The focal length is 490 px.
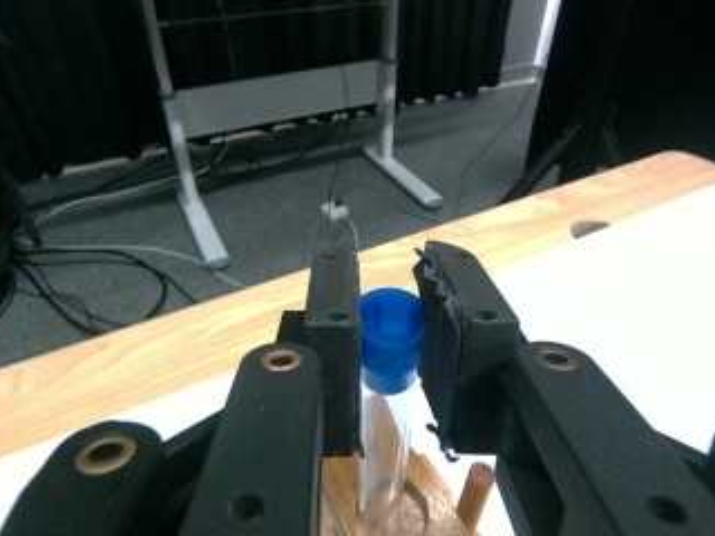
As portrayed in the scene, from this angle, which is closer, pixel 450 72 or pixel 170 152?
pixel 170 152

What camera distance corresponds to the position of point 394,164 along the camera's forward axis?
1837mm

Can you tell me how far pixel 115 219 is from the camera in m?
1.619

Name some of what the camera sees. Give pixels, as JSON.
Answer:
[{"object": "clear blue-capped test tube", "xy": [389, 387]}]

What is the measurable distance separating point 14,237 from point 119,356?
4.782 ft

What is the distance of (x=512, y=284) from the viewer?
0.376m

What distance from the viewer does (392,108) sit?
173.2cm

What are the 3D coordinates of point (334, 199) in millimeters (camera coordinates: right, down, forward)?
(-83, -237, 1693)

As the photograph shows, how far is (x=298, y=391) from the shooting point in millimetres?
63

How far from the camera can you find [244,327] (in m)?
0.365

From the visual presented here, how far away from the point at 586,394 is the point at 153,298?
1377 mm

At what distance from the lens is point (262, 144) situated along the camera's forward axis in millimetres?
2065

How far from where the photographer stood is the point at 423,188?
168.7cm

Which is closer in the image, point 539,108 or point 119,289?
point 119,289

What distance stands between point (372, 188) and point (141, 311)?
0.893m

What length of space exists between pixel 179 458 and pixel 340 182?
178.0 cm

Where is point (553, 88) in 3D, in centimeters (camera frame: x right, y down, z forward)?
(55.9, -51.6, 140.3)
